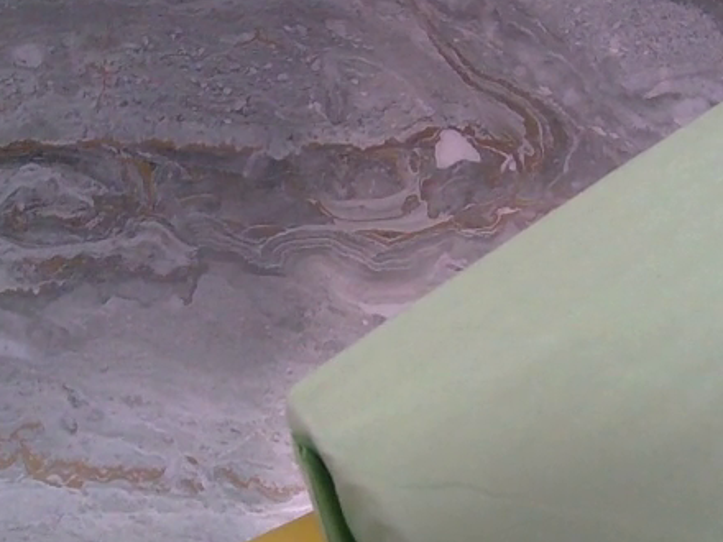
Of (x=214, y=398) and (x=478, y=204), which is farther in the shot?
(x=478, y=204)

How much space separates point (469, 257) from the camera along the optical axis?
0.291m

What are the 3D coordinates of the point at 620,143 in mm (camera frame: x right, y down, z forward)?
(129, -64, 312)

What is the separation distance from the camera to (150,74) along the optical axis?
10.91 inches

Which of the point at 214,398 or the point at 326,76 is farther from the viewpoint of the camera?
the point at 326,76

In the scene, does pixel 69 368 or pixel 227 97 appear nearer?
pixel 69 368

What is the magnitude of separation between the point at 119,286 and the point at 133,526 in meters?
0.093

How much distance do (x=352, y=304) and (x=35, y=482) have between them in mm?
138

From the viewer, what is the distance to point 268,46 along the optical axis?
28.8 centimetres

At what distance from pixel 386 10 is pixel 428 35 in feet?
0.072

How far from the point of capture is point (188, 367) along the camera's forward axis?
10.42 inches

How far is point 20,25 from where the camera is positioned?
271mm

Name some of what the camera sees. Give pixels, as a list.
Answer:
- card [658,385]

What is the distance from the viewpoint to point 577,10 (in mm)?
318

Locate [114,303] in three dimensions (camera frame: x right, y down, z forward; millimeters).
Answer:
(-97, 13, 263)

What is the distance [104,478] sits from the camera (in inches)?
10.00

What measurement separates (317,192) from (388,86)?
0.060m

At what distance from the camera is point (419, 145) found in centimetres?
29.4
